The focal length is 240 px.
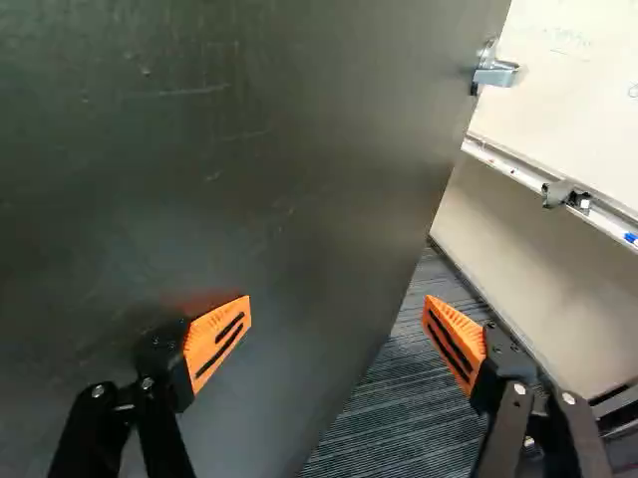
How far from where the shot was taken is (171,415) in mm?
95

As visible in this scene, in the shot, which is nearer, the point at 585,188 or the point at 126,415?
the point at 126,415

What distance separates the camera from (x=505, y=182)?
1090mm

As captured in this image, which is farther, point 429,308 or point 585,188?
point 585,188

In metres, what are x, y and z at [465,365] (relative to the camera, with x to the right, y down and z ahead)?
(0.073, 0.063, 0.125)

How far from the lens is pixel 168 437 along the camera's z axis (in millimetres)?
85

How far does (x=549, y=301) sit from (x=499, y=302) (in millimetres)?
226

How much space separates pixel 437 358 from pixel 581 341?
0.501 m

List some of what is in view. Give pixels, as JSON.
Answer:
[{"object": "dark door", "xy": [259, 149]}, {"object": "handle", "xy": [496, 74]}]

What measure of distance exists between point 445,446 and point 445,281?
2.574 ft

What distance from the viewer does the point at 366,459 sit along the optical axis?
2.512 ft

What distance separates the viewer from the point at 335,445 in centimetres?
79.1

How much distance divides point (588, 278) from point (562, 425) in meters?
1.081

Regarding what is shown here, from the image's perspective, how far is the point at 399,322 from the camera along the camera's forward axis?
1145mm

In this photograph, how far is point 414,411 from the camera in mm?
869

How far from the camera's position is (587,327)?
2.658ft

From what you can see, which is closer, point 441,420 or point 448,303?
point 441,420

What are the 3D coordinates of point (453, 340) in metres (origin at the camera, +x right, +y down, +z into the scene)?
(0.074, 0.054, 0.138)
